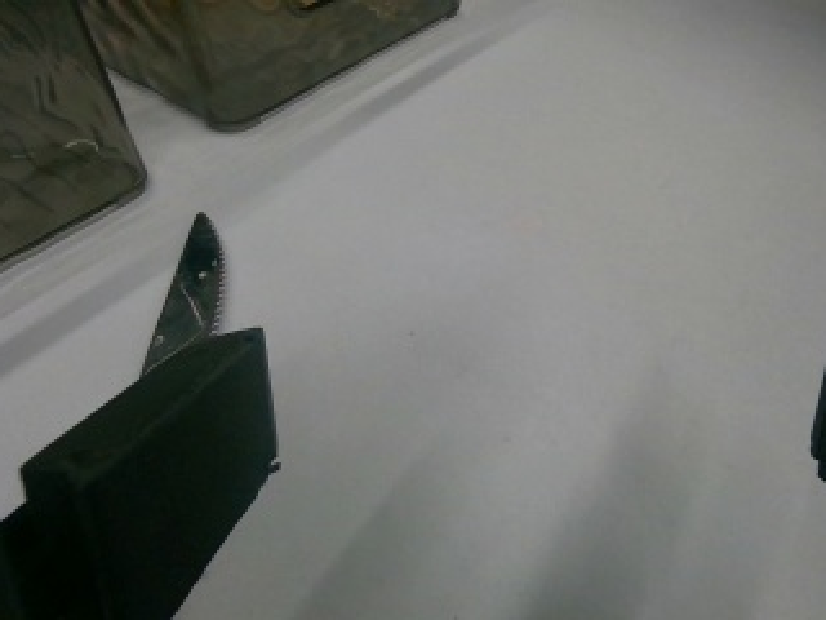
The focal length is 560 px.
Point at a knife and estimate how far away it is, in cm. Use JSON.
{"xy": [187, 295], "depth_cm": 15.3}
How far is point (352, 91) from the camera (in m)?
0.226
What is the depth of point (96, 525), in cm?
5.5
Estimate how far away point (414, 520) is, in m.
0.125
